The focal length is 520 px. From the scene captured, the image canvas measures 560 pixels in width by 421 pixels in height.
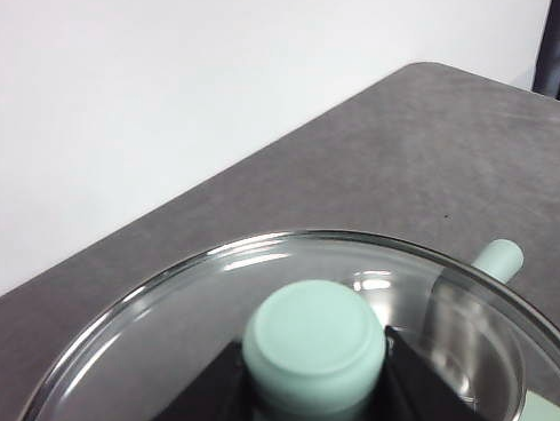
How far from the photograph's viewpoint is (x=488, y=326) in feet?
0.538

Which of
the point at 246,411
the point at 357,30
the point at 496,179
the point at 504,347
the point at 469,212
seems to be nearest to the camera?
the point at 246,411

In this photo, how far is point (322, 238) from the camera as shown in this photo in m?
0.195

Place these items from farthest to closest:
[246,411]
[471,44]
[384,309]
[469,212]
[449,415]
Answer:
[471,44] > [469,212] > [384,309] > [246,411] > [449,415]

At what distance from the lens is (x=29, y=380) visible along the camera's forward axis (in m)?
0.494

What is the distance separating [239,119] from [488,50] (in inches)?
29.57

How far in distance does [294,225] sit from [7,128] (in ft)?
1.037

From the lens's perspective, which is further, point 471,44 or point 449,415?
point 471,44

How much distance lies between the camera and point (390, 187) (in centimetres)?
68.5

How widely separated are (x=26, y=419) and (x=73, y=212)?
491 millimetres

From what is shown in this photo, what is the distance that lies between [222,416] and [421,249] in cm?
11.8

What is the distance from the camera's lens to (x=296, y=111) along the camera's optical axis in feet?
2.626

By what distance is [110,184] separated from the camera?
62.1 centimetres

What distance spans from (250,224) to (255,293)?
1.493ft

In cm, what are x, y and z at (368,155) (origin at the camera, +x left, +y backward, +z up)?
(-12.8, -74.4, 8.0)

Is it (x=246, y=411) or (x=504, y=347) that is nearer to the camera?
(x=246, y=411)

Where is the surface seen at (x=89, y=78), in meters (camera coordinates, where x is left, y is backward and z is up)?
(0.193, -0.549, 0.134)

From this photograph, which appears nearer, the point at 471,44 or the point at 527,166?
the point at 527,166

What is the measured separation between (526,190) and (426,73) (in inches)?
13.76

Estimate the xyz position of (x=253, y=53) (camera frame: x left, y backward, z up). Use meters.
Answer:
(0.035, -0.688, 0.205)

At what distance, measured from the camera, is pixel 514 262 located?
410 millimetres

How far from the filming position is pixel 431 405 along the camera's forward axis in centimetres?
8.2

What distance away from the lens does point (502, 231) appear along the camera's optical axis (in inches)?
23.88
